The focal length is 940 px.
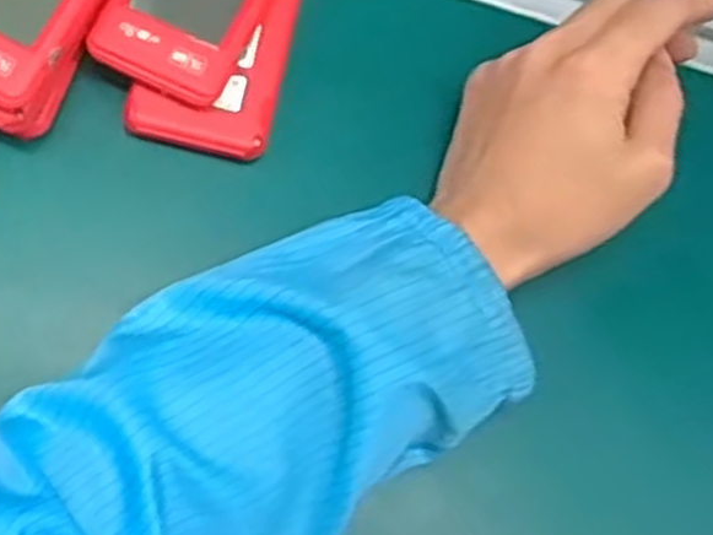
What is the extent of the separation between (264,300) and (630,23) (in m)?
0.189

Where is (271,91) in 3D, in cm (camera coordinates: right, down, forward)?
(-4.3, -8.4, 45.0)

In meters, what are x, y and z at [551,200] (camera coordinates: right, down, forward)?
(0.073, -0.029, 0.413)

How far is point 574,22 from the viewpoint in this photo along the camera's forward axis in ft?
1.385

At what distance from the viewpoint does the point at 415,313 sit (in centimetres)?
39.1

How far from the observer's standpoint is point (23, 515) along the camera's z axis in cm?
30.2

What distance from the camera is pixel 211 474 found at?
14.08 inches

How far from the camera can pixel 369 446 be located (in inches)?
15.18

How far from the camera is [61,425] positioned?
13.72 inches

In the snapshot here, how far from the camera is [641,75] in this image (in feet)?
1.403

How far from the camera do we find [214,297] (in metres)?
0.390

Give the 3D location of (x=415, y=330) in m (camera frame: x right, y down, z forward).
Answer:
(0.018, 0.023, 0.389)

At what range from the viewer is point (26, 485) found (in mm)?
322
